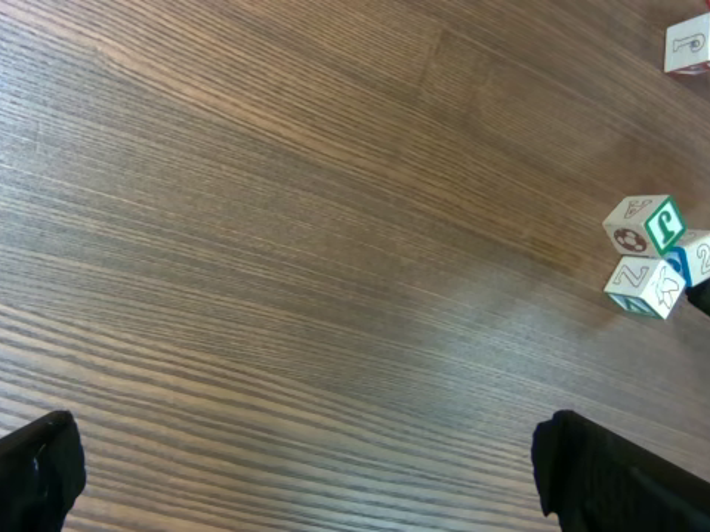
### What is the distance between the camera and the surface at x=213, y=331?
9.9 inches

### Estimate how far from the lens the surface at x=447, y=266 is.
11.8 inches

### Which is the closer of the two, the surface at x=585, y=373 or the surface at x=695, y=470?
the surface at x=585, y=373

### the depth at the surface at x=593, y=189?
13.3 inches

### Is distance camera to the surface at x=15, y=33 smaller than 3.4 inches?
nope

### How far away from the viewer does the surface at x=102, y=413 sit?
9.2 inches

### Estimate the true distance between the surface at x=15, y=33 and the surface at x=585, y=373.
15.5 inches

